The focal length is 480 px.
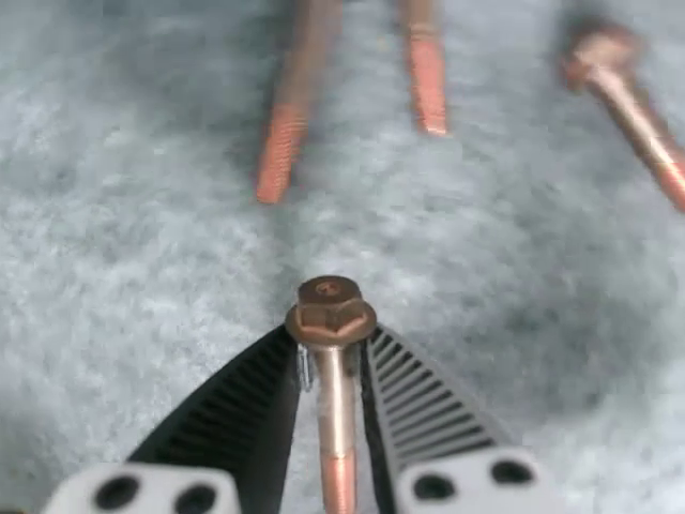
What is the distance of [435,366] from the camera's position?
10.3cm

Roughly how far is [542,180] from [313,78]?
7.6 cm

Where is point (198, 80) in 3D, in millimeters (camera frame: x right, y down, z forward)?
(-40, -49, 135)

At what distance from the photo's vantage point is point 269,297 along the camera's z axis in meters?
0.162

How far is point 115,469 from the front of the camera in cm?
7.5

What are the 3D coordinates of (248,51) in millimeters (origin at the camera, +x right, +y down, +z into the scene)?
(-26, -56, 133)

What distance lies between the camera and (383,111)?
0.460ft

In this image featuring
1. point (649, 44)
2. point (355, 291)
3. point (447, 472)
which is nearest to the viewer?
point (447, 472)

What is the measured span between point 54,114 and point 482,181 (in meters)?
0.126

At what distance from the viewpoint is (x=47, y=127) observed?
13.8 centimetres

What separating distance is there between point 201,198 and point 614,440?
0.592 ft

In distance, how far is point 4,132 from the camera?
13.8cm

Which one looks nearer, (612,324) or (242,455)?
(242,455)

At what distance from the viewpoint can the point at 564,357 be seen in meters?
0.175

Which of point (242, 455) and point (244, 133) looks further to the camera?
point (244, 133)

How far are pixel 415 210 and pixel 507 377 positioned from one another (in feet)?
0.242

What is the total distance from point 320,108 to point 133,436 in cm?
13.8

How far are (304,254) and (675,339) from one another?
13.7 centimetres

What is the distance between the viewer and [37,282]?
6.14 inches

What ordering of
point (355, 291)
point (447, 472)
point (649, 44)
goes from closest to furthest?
point (447, 472), point (355, 291), point (649, 44)

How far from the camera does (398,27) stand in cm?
13.2

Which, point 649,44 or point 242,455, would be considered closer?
point 242,455

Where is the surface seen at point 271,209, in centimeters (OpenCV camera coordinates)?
(-2.2, -1.5, 15.0)
